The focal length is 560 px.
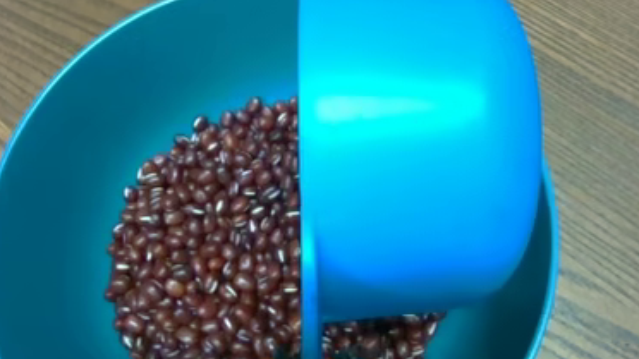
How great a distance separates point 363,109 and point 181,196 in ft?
0.435

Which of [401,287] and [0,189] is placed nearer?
[401,287]

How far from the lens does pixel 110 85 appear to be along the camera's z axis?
19.7cm

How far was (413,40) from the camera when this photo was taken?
0.336ft

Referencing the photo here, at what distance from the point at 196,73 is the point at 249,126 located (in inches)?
1.20

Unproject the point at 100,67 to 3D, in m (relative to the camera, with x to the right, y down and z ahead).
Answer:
(-0.074, -0.038, 0.190)

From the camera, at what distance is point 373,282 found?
0.356ft

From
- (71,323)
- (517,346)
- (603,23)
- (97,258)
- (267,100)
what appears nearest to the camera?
(517,346)

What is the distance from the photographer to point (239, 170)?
21.8cm

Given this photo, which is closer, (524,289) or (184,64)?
(524,289)

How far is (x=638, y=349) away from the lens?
0.791 ft

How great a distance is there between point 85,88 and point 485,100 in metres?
0.142

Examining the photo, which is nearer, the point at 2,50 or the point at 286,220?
the point at 286,220

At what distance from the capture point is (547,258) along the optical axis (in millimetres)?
155

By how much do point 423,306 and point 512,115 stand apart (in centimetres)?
4.4

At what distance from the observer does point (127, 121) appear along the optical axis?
0.693 ft

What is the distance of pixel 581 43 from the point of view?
30.1cm

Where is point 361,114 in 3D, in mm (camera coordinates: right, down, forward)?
(7, -11, 98)

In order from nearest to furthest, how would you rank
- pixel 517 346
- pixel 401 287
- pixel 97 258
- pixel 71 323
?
pixel 401 287, pixel 517 346, pixel 71 323, pixel 97 258

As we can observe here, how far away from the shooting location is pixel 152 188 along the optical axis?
0.722 ft

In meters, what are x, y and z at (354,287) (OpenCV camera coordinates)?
(0.007, 0.021, 0.109)

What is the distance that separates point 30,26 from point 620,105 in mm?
324
